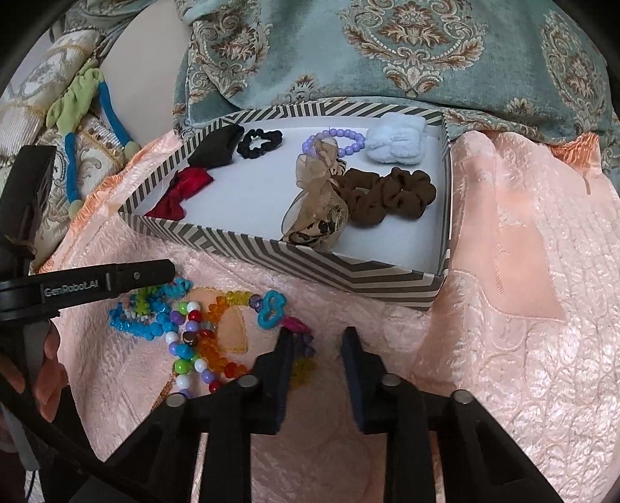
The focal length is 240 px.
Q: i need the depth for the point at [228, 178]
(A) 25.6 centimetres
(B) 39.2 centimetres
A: (A)
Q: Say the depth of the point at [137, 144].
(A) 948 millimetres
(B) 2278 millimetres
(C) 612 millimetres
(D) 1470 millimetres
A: (C)
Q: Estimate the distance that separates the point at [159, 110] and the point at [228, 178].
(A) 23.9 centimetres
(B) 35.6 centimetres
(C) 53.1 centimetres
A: (C)
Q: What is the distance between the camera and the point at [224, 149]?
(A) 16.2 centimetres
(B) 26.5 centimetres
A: (B)
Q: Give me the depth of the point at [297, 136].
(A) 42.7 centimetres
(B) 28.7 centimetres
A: (B)
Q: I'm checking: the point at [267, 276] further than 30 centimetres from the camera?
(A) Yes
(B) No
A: (B)
